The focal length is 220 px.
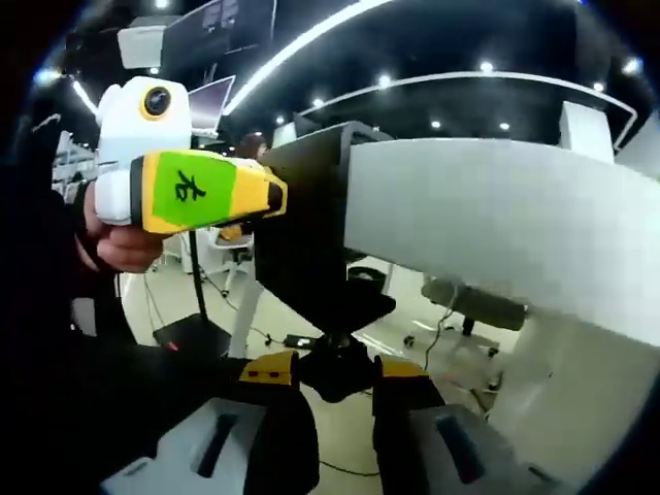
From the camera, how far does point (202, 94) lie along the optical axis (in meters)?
0.543

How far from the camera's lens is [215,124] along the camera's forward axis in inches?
21.01

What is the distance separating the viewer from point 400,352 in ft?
3.405

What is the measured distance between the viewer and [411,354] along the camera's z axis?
1.023 metres

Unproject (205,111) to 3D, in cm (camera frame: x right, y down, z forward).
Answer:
(-46.4, -47.3, 53.8)

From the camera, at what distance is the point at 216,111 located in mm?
533

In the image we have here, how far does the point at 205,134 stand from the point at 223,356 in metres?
0.840

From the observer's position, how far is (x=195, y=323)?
90.5 centimetres

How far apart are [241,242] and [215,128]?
37.49 inches

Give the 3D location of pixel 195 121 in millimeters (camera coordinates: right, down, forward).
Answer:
(-508, -448, 544)

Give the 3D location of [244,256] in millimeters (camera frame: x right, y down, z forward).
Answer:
(-788, 68, 1696)

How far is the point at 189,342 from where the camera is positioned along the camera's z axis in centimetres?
75.2

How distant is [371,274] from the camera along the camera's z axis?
1.583 meters

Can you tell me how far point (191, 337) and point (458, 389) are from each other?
4.160 ft

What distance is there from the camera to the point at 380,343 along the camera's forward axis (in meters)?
1.110

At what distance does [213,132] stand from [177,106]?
1.972 ft
